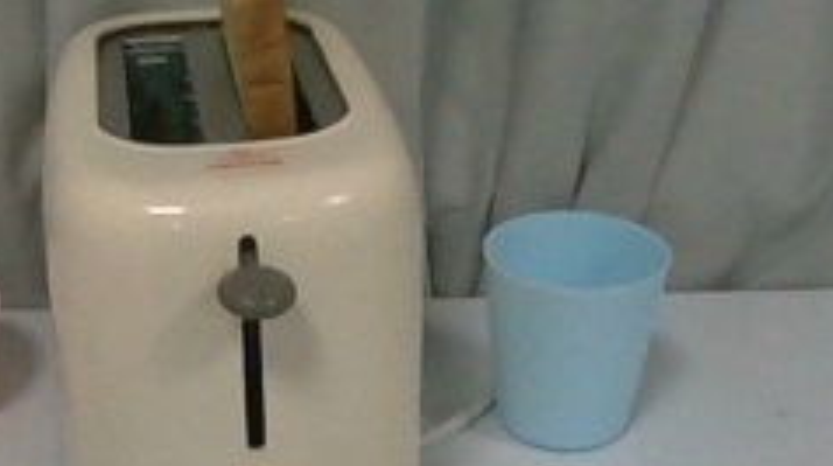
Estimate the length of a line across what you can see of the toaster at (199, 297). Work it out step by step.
True size ≈ 12.9 cm
Endpoints: (52, 306), (426, 284)
Apparent size = √((426 − 52)² + (306 − 284)²) = 375 px
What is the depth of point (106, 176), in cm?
45.8
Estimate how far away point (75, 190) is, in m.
0.461
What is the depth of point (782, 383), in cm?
65.1
